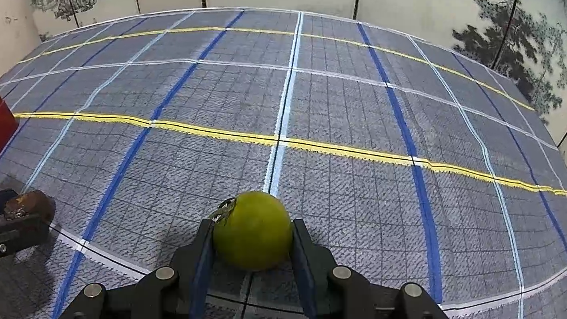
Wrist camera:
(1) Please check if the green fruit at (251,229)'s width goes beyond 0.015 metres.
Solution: yes
